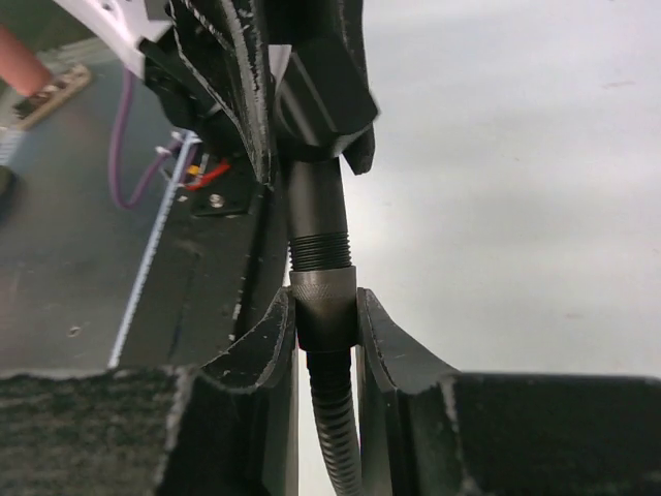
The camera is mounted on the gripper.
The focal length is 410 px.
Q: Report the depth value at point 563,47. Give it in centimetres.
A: 42.3 cm.
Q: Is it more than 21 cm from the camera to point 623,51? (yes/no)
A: Yes.
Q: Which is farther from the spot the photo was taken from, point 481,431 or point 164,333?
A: Point 164,333.
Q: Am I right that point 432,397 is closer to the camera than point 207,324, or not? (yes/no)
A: Yes.
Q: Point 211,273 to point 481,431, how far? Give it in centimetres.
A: 40.0 cm.
